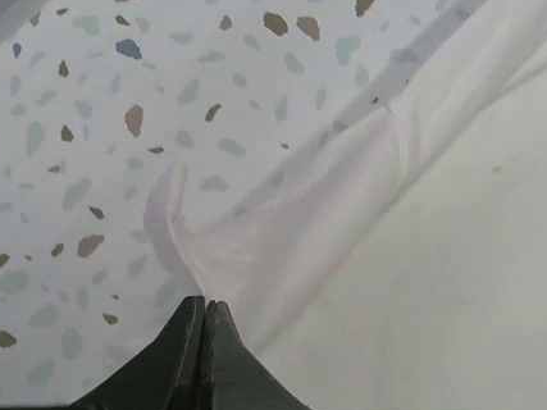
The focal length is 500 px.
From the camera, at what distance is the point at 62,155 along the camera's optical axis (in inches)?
13.20

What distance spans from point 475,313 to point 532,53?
170 mm

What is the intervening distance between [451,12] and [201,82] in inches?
6.75

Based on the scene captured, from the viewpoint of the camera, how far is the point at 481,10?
1.119ft

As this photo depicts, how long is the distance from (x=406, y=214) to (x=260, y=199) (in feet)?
0.300

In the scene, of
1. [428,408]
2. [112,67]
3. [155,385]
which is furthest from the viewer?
[112,67]

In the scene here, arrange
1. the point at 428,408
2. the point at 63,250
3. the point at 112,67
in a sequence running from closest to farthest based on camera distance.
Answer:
the point at 428,408
the point at 63,250
the point at 112,67

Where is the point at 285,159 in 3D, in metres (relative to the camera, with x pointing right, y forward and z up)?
(0.007, 0.327, 0.029)

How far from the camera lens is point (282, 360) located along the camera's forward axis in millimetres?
301

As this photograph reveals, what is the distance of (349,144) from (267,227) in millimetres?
74

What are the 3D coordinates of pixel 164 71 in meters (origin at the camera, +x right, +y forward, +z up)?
(-0.076, 0.344, 0.092)

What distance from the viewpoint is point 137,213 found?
1.064 feet

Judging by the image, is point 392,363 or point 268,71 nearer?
point 392,363

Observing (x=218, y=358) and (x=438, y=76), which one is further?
(x=438, y=76)

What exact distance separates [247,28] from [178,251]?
16.0cm

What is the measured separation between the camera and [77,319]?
31.1cm

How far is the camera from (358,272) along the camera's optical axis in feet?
1.020

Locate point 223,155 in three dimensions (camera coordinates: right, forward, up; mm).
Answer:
(-33, 330, 32)

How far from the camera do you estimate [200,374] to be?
89mm

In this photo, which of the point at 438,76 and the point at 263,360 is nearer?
the point at 263,360

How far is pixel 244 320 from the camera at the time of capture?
11.71 inches

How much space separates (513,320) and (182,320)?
24.7cm

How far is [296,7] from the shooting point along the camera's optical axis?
349 millimetres
